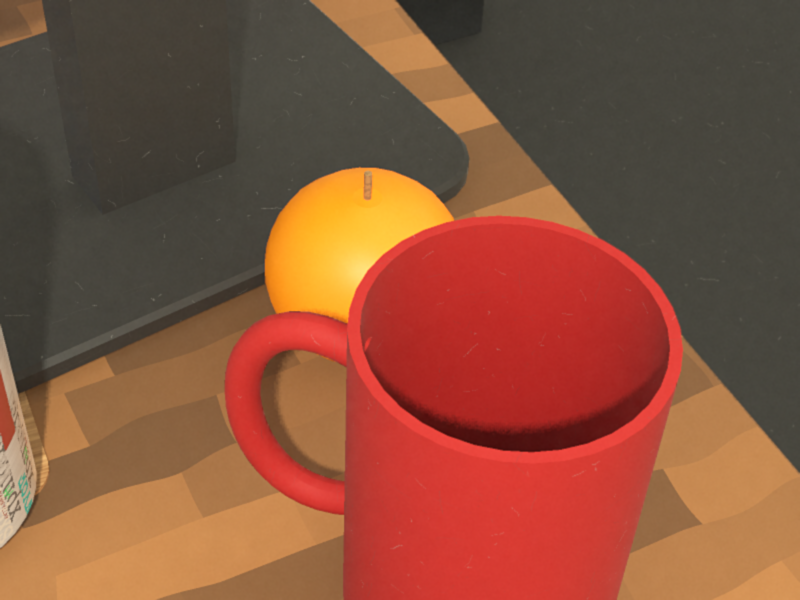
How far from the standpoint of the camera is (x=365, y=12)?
2.013ft

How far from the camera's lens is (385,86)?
1.833 feet

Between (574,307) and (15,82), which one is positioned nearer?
(574,307)

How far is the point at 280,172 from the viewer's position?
0.52 meters

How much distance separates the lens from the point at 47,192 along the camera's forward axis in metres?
0.51

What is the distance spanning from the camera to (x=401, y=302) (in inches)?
14.13

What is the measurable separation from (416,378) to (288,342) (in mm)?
51

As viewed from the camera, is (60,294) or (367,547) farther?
(60,294)

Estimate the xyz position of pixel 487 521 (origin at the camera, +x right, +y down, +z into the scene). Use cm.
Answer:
(2.0, 5.1, 31.8)

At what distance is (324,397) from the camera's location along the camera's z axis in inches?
18.08

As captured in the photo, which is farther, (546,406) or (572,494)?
(546,406)

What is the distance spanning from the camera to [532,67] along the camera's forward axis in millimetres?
2134

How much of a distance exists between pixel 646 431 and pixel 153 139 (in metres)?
0.24

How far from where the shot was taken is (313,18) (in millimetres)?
590

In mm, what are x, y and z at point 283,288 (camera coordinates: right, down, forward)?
(-37, -4, 439)

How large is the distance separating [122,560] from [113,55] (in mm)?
165

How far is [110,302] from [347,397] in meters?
0.16
